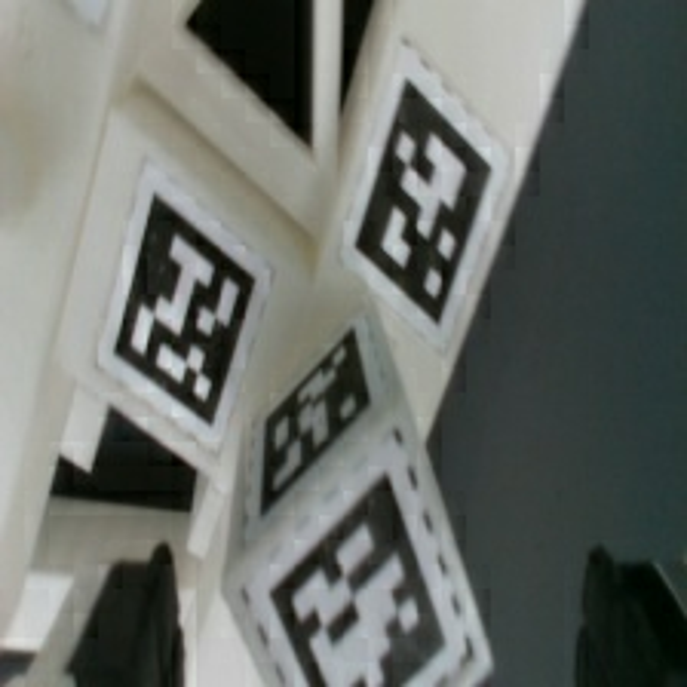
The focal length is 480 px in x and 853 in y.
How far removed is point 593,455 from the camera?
0.752 ft

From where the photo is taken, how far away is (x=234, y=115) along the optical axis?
97 millimetres

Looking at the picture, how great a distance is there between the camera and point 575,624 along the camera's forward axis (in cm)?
24.9

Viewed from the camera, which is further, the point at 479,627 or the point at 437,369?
the point at 437,369

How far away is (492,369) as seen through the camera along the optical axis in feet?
0.701

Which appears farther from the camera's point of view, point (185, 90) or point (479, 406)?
point (479, 406)

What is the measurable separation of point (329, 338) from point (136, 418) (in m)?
0.040

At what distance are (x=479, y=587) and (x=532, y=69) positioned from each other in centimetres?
17.6

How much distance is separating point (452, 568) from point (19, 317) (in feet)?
0.270

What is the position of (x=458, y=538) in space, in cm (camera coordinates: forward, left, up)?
(22.9, -5.2, -5.3)

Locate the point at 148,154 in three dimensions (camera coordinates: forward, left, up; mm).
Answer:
(89, 37, 19)

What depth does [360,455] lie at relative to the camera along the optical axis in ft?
0.229

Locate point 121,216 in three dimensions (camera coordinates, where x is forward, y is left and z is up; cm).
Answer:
(9.0, 4.2, 1.3)

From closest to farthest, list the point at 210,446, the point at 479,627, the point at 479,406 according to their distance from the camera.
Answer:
the point at 479,627 < the point at 210,446 < the point at 479,406

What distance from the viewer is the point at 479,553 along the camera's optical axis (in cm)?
23.2

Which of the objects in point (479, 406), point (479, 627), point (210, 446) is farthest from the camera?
point (479, 406)

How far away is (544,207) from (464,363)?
0.049 metres

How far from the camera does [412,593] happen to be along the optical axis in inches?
2.96

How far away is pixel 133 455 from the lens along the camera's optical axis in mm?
200

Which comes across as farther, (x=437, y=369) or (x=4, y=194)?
(x=437, y=369)

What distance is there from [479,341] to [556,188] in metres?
0.047

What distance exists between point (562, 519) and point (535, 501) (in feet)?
0.053

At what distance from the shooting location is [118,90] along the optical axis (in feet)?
0.287
